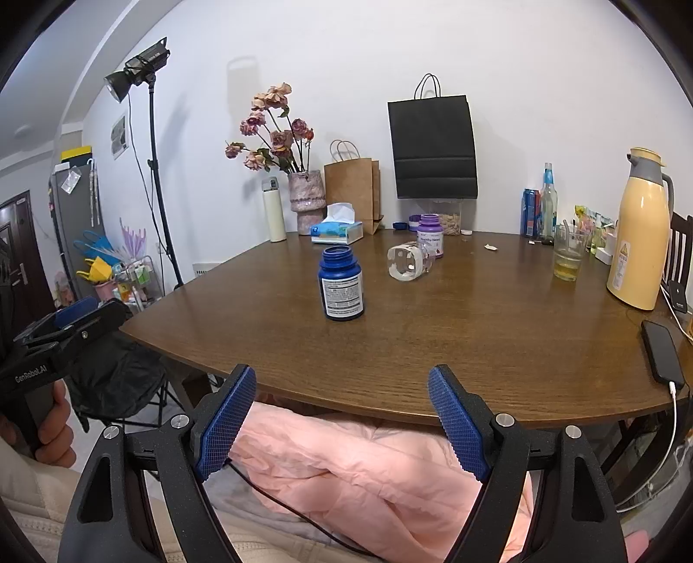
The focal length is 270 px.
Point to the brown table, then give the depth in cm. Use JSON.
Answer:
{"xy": [433, 338], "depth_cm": 31.7}

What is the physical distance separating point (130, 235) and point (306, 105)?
1.77m

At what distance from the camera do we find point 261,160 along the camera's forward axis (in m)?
0.80

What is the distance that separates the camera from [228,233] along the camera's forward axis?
4.013ft

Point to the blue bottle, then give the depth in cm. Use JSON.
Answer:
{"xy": [341, 284], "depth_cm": 35.5}

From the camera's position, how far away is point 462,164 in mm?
635

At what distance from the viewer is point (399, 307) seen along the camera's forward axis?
1.311 ft

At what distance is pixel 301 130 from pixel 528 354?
82.3 centimetres

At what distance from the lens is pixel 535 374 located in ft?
0.73

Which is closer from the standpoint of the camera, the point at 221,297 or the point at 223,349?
the point at 223,349

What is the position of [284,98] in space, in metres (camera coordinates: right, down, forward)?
(-0.165, -0.558, 0.598)

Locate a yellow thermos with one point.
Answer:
(639,234)

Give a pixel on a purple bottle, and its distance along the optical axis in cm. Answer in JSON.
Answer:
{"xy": [430, 236], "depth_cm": 55.7}

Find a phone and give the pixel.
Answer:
[663, 353]

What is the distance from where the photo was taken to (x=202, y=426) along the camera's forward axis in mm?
67

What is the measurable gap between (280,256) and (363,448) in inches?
23.96

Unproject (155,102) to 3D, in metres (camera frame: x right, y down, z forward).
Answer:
(-1.173, -1.203, 1.023)

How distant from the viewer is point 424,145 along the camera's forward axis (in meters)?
0.66

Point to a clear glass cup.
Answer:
[408, 262]

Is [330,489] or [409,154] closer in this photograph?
[330,489]

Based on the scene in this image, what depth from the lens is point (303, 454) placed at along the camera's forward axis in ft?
0.76

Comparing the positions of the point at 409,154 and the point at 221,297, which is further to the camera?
the point at 409,154

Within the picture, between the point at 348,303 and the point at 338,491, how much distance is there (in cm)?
24.1
